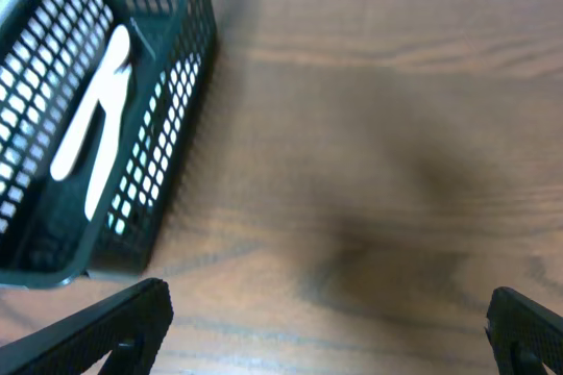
<question>Please estimate how far the black basket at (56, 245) lies ahead of the gripper tips along its pointing axis. Tell me briefly.</question>
<answer>Around 14.4 centimetres to go.</answer>
<question>How far left or right of the fingertips is the black basket? Tell me briefly.</question>
<answer>Maybe 21.0 centimetres to the left.</answer>
